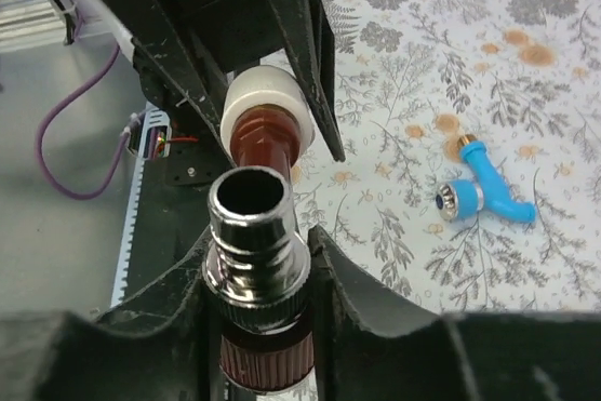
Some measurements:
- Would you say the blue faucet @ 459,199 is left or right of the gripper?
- For the blue faucet @ 459,199, it's right.
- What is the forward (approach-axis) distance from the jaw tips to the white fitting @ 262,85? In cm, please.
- Something like 5.6 cm.
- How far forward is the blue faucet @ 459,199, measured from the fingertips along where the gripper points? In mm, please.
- Looks like 159 mm.
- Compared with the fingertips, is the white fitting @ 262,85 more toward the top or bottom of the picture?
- The white fitting @ 262,85 is closer to the top edge than the fingertips.
